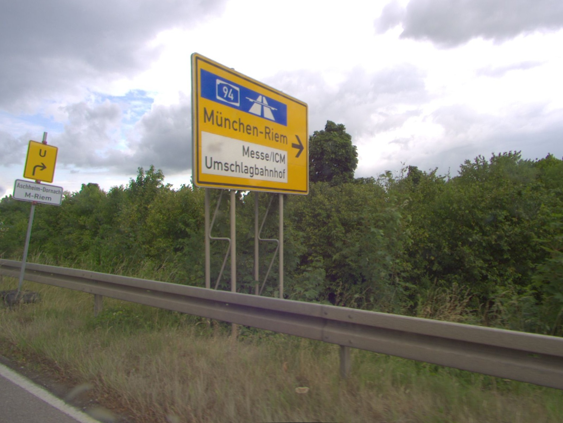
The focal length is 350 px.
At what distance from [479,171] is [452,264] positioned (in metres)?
35.3

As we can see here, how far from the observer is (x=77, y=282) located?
5.29 meters

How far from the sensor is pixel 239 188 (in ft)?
15.0

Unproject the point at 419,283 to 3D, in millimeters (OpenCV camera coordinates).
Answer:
(4961, 2476, 12093)

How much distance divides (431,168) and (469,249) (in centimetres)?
593

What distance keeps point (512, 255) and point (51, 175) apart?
12197 millimetres

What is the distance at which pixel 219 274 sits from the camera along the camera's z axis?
5.74 metres

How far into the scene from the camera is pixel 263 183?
4948 millimetres

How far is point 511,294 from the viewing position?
377 inches

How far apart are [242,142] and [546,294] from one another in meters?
10.8

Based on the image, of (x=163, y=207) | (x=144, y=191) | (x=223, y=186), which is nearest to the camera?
(x=223, y=186)

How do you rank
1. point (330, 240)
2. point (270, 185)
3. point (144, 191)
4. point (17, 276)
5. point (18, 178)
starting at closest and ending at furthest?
point (270, 185), point (18, 178), point (17, 276), point (330, 240), point (144, 191)

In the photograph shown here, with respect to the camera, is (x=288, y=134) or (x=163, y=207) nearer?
(x=288, y=134)

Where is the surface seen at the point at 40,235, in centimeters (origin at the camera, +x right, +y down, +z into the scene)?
(-1927, 186, 2870)

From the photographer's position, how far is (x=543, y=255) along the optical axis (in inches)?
402

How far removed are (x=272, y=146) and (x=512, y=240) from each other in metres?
9.15

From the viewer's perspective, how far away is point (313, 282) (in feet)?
45.0

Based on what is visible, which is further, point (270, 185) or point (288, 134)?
point (288, 134)

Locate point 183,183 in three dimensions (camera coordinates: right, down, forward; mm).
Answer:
(-5902, -1604, 21187)

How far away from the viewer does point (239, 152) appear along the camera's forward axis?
15.1ft

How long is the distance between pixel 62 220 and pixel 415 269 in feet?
89.9

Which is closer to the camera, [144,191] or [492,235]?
[492,235]

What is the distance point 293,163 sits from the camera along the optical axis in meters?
5.57
